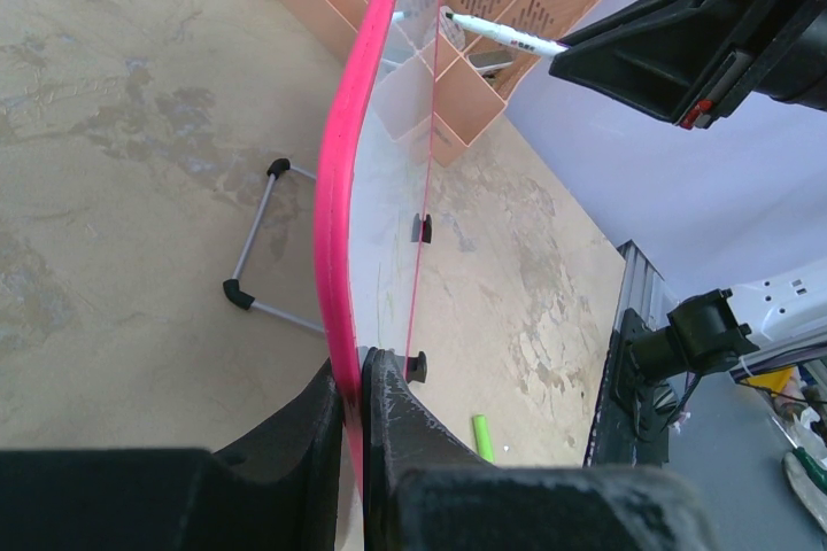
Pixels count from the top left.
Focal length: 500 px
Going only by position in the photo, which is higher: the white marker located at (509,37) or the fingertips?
the white marker located at (509,37)
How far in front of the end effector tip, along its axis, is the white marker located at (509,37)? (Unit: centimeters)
approx. 22.8 centimeters
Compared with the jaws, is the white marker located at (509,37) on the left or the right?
right
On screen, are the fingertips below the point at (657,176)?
yes
